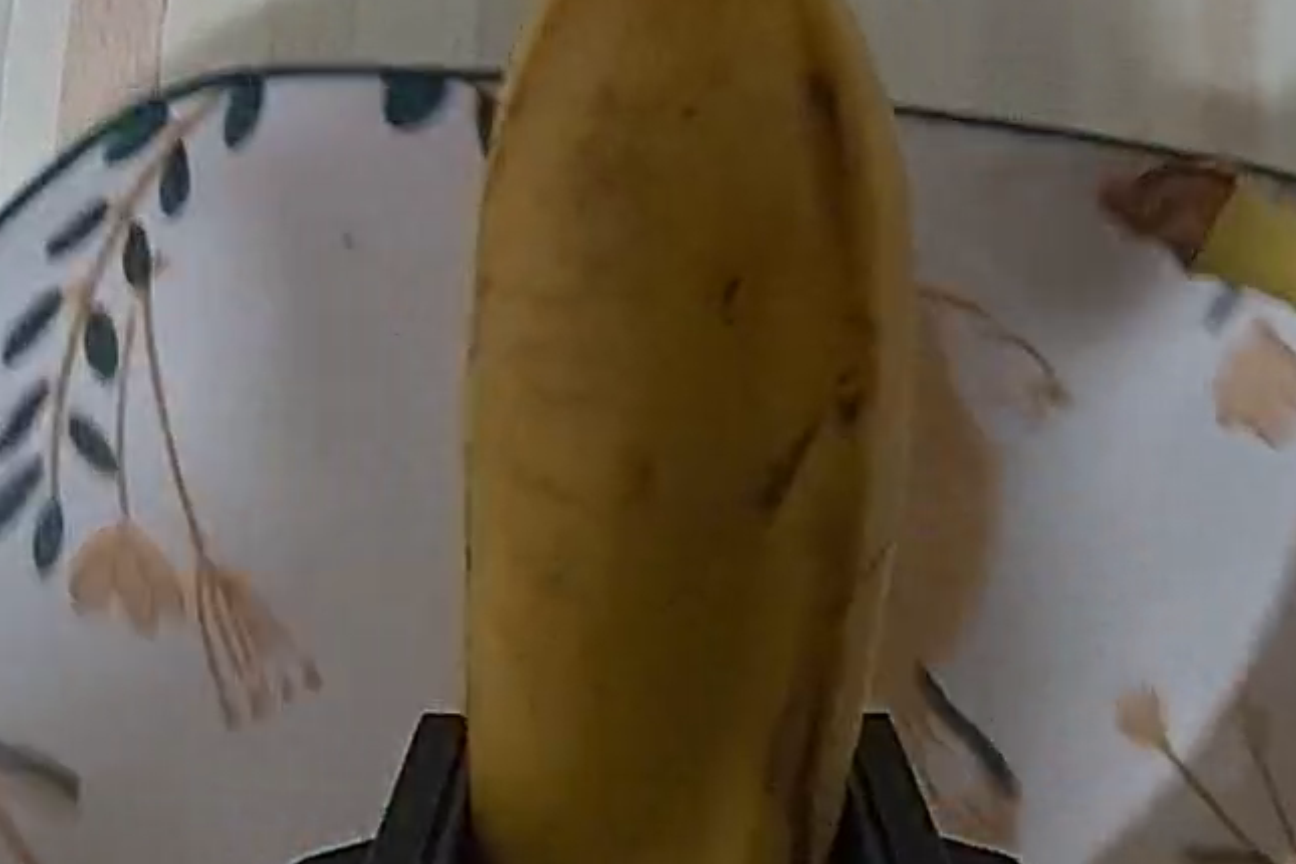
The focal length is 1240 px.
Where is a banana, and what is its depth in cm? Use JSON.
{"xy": [688, 298], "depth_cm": 7.4}
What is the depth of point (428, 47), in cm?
16.6
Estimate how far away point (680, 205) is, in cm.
7.3
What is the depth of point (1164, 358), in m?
0.184
